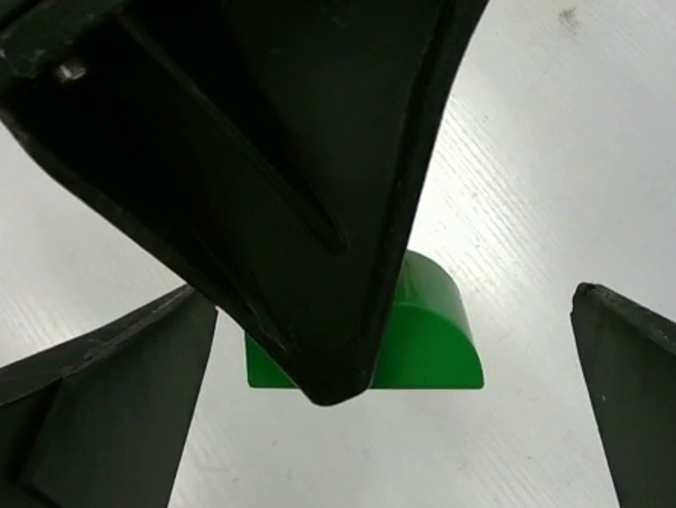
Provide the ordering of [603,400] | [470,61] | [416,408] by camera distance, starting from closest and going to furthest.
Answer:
[603,400], [416,408], [470,61]

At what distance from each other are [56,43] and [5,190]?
0.331 m

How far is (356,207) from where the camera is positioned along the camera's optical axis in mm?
96

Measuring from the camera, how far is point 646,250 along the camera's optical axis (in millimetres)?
320

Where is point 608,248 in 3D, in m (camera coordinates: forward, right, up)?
(0.322, 0.151, 0.003)

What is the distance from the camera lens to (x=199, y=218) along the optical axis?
3.95 inches

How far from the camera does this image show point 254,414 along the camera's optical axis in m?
0.320

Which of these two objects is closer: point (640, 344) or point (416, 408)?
point (640, 344)

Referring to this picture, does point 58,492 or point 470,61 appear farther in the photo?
point 470,61

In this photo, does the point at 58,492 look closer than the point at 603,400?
Yes

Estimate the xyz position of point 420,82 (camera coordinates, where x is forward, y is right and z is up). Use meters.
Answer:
(0.083, 0.012, 0.024)

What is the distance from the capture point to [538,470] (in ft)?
0.985

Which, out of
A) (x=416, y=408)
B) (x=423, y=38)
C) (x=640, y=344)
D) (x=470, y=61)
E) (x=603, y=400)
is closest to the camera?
(x=423, y=38)

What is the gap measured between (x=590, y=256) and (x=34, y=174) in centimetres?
32.4

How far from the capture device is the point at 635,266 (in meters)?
0.319

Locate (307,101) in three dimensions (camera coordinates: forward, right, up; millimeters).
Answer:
(87, -4, 22)

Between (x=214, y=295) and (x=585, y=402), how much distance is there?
10.21 inches

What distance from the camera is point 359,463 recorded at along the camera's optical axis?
0.309 metres

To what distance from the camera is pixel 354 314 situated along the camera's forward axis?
0.355 ft

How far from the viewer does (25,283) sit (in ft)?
1.139

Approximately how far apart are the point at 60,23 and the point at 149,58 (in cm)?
1.6

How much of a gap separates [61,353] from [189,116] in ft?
0.151
